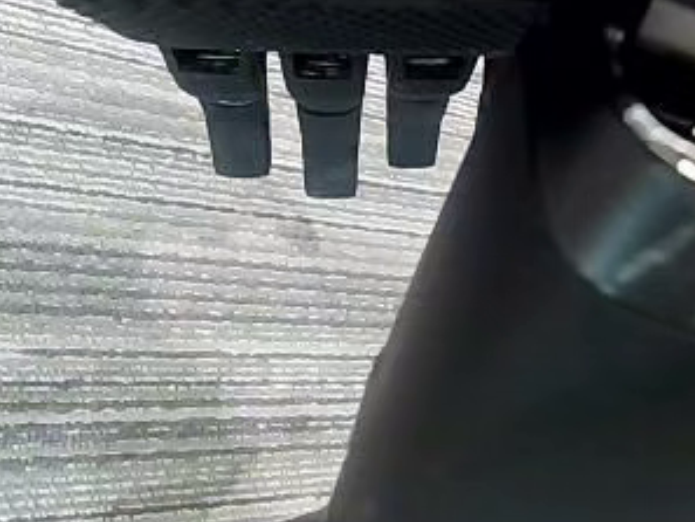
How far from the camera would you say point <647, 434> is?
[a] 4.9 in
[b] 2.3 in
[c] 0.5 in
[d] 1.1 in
[b] 2.3 in
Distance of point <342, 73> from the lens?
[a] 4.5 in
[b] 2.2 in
[a] 4.5 in
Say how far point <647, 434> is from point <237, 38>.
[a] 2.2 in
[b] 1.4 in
[a] 2.2 in
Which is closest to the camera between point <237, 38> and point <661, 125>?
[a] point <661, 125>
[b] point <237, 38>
[a] point <661, 125>
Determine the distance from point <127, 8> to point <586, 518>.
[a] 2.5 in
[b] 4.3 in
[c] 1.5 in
[a] 2.5 in
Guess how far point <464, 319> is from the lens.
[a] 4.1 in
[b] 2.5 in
[b] 2.5 in
